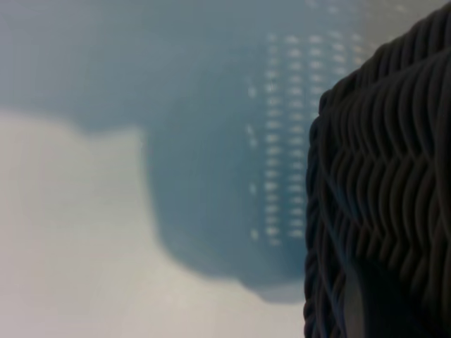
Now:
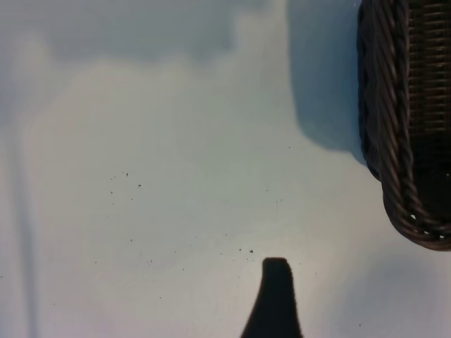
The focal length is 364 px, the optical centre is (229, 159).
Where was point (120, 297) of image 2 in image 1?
out of view
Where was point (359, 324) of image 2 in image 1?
out of view
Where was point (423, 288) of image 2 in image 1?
out of view
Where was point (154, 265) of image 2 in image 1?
out of view
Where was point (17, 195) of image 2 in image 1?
out of view
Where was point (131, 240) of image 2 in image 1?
out of view
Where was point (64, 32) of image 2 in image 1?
out of view
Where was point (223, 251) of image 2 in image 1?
out of view
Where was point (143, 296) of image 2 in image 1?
out of view
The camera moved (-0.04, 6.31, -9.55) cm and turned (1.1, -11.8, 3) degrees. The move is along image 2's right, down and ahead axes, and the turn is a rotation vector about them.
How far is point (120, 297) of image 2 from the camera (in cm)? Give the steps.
Same point in image 1: out of view, so can't triangulate
Depth by eye ≈ 32.6 cm
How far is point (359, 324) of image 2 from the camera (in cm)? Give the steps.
Same point in image 1: out of view, so can't triangulate
Depth by eye ≈ 33.3 cm
